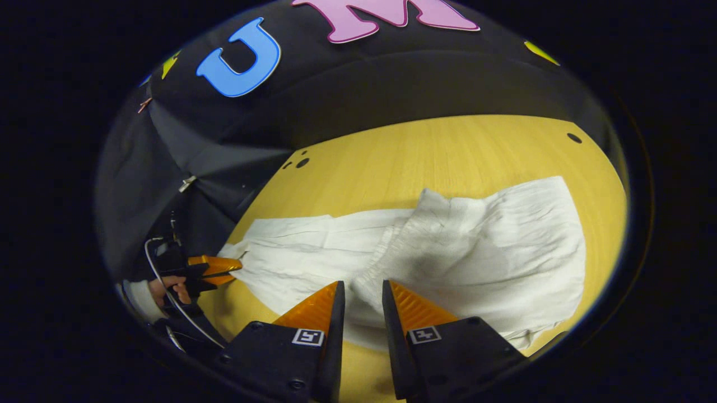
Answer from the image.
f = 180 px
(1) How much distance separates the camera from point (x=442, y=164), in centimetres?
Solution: about 24.0 cm
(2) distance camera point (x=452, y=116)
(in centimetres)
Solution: about 33.4 cm
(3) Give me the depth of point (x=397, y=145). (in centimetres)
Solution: about 32.5 cm
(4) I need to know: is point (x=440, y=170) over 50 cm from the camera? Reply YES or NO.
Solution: NO
